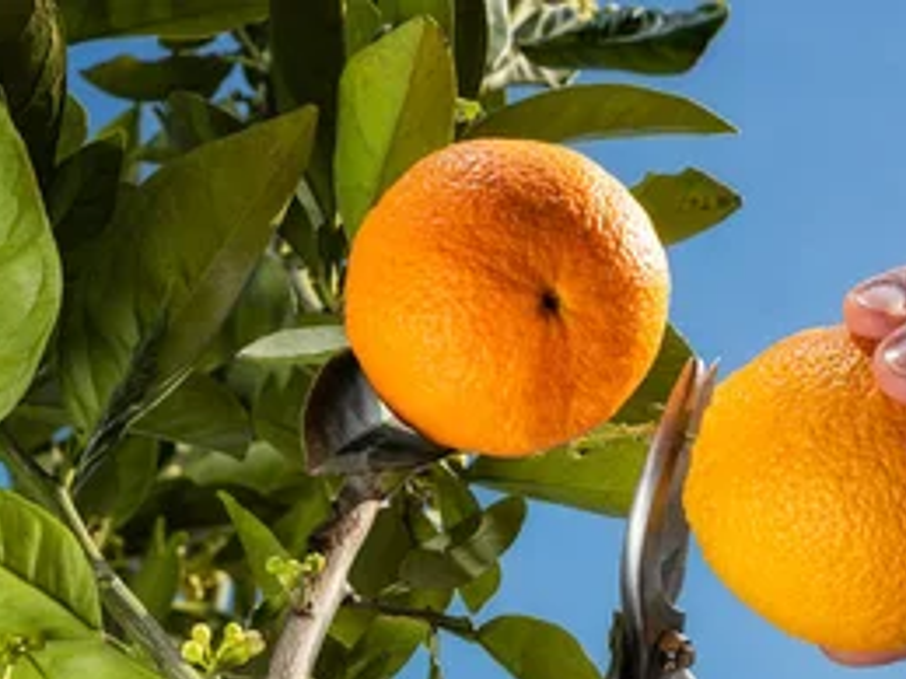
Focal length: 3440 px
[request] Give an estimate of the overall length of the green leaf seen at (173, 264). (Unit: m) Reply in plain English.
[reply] It's 0.092 metres long.
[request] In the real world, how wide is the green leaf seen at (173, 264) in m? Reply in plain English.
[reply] roughly 0.036 metres
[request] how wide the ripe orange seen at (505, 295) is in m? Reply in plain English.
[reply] Approximately 0.077 metres.
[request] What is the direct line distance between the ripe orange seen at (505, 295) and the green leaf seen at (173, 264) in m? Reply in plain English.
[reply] approx 0.100 metres
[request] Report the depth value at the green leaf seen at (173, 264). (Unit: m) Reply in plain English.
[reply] Its depth is about 0.852 metres.
